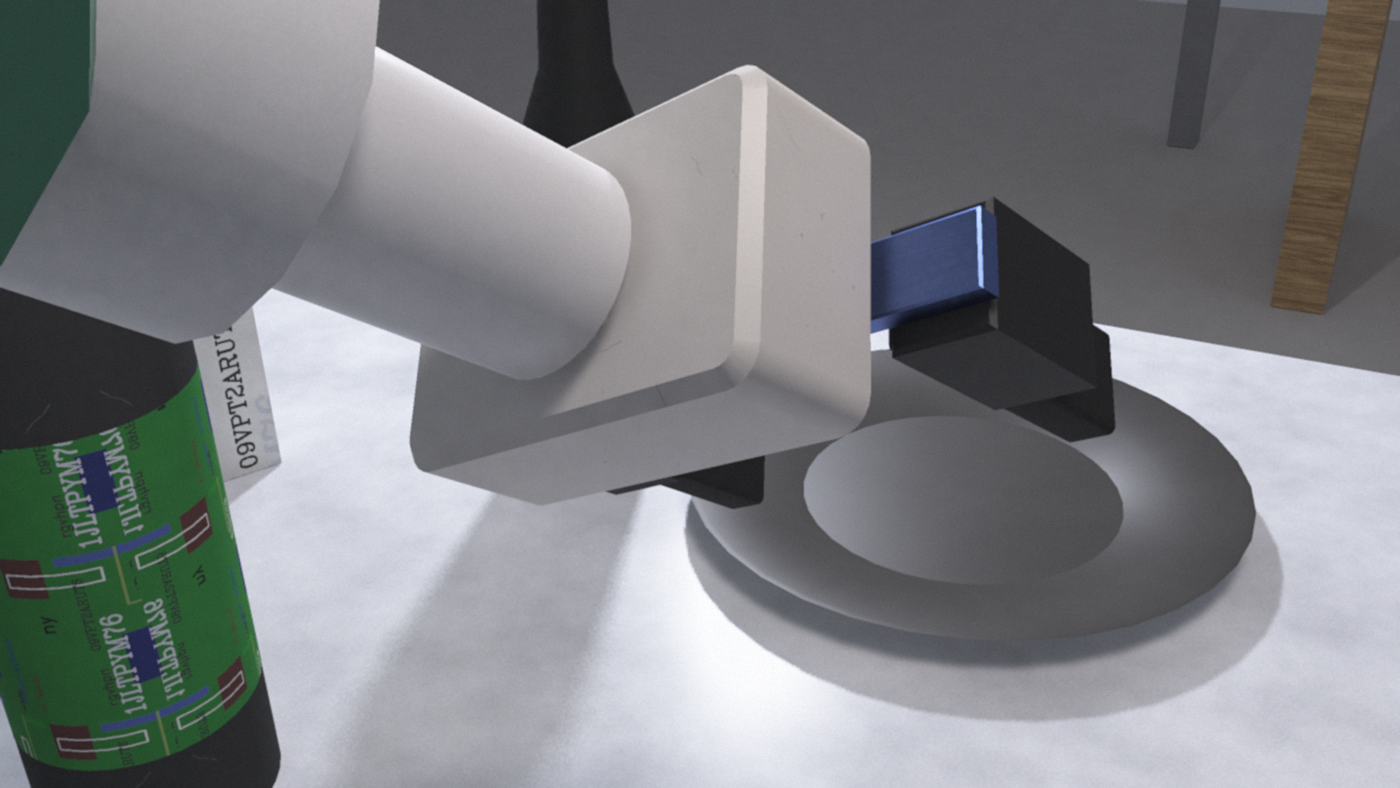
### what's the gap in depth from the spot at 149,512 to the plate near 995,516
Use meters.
0.203

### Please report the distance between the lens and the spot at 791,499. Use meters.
0.596

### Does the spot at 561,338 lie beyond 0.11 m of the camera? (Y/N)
Y

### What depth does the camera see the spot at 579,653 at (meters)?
0.516

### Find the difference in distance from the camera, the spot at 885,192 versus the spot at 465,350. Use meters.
2.842

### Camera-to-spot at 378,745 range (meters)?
0.474

